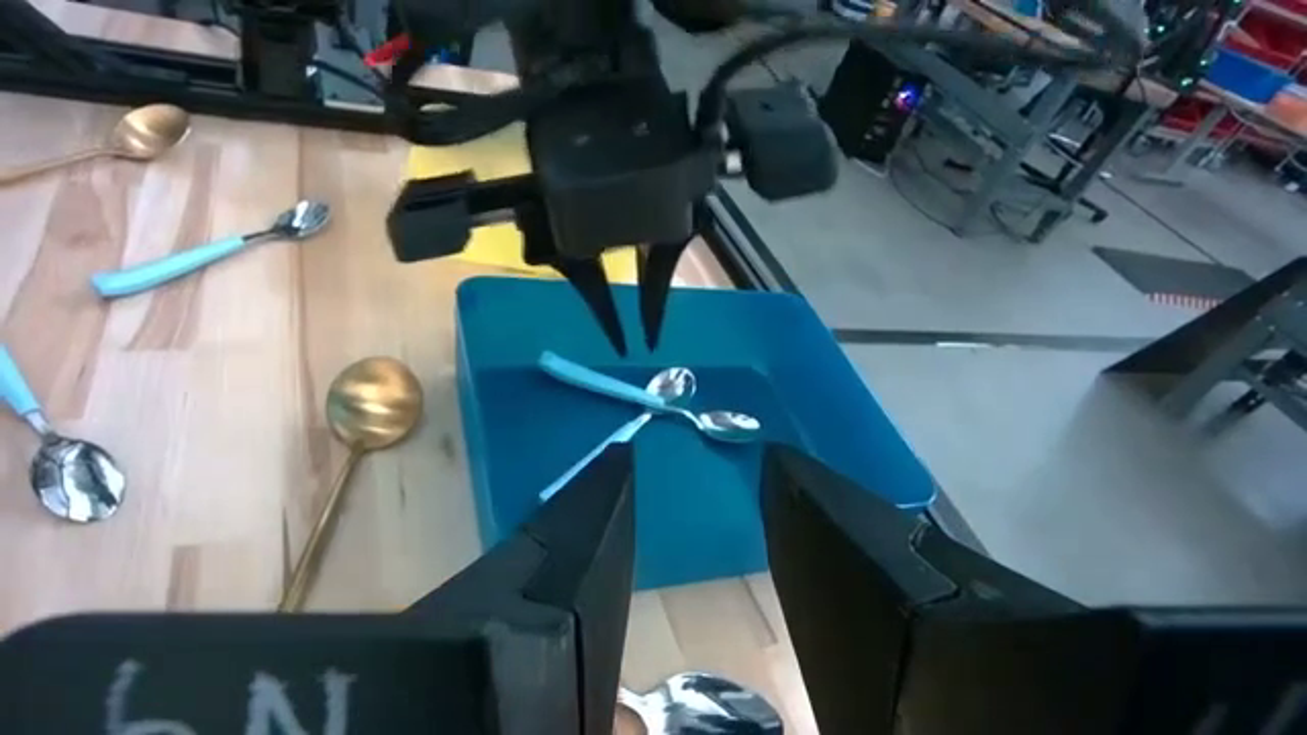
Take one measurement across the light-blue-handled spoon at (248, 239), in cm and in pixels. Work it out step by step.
True size ~ 15.3 cm
Endpoints: (99, 292), (330, 210)
Size in pixels = sqrt((330 - 99)**2 + (292 - 210)**2) = 245 px
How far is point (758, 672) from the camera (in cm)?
33.8
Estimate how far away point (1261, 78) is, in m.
4.252
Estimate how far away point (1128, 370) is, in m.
2.603
